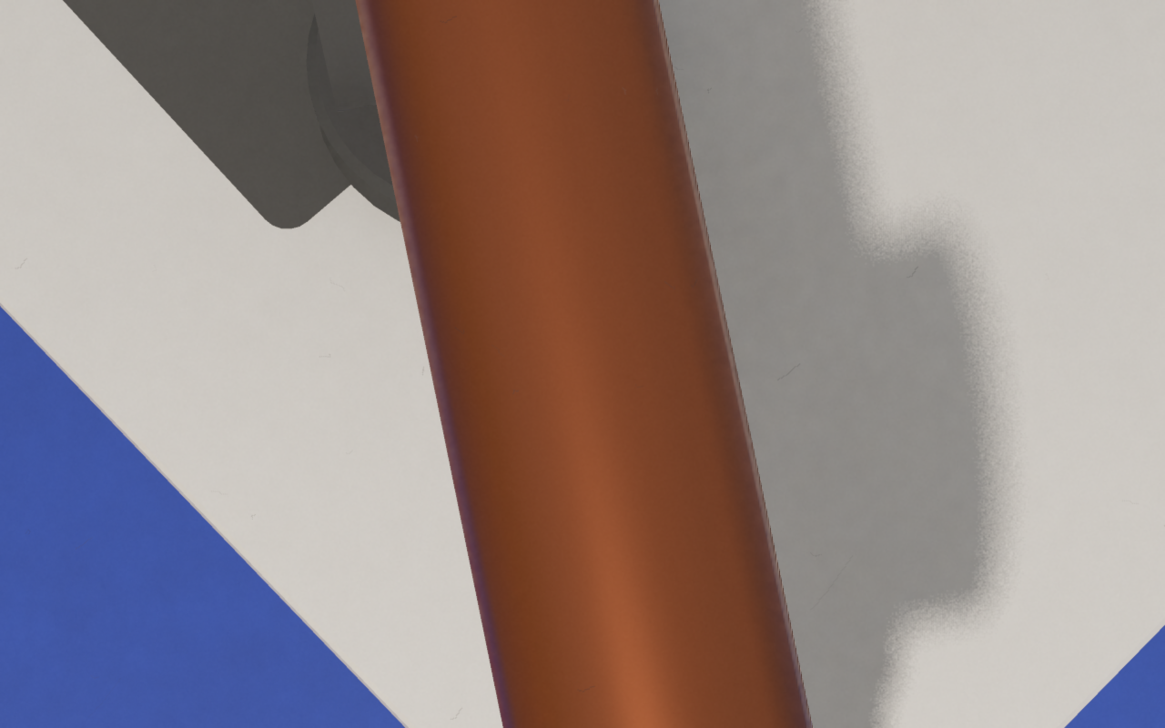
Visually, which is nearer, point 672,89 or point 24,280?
point 672,89

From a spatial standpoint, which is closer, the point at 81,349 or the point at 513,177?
the point at 513,177

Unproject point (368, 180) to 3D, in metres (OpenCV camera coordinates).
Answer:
(-0.083, -0.071, 1.076)

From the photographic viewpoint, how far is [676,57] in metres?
1.122

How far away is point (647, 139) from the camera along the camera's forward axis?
69.9cm

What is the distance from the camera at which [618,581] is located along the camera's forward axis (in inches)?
26.73

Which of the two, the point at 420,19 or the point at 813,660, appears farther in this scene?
the point at 813,660

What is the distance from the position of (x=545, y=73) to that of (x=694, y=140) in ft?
1.402

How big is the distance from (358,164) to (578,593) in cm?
42.5

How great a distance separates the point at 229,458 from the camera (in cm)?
108.2

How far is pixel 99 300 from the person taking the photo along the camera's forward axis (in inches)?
43.23

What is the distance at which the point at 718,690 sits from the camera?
26.78 inches

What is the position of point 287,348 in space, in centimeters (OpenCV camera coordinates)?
(-11.7, -0.6, 109.3)

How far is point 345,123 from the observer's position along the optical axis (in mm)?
1078

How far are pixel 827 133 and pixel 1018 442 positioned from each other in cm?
14.7

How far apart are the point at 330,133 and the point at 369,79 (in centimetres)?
13.1

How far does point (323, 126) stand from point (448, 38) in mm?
393

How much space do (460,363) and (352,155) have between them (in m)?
0.390

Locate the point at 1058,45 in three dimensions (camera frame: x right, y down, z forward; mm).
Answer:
(193, -129, 1123)

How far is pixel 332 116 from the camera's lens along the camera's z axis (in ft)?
3.540

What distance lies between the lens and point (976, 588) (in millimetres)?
1068
